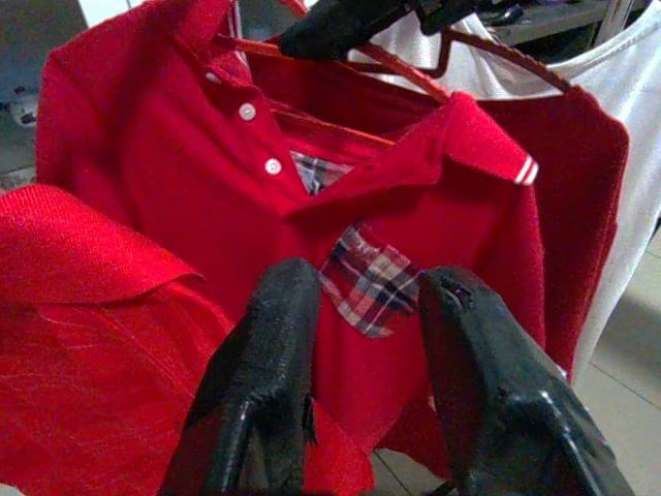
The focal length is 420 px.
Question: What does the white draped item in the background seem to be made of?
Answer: Fabric

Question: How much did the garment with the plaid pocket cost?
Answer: Can't tell from the photo

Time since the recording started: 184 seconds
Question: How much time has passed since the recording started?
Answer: 184 seconds

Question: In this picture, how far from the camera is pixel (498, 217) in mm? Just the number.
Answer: 250

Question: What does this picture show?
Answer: Black gripper fingers are in front of red collared shirts, one with a plaid chest pocket, with white cloth hanging behind.

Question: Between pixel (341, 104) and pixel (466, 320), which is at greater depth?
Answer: pixel (341, 104)

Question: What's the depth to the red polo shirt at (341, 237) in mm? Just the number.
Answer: 293

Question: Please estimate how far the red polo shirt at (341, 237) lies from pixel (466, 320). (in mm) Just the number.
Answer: 222

